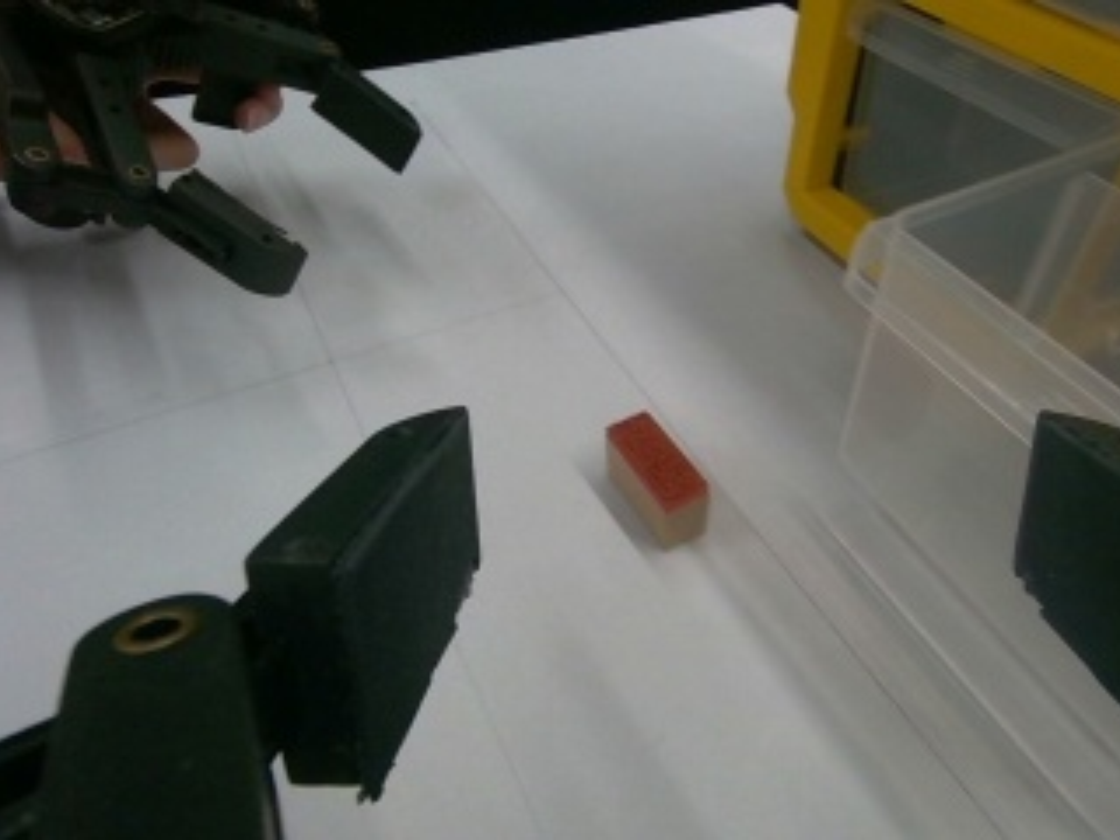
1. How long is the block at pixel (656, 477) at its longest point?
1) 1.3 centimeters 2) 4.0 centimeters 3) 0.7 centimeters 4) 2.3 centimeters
2
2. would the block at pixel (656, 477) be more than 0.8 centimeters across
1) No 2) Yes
2
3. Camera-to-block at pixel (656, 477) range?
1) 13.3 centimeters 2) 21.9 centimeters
2
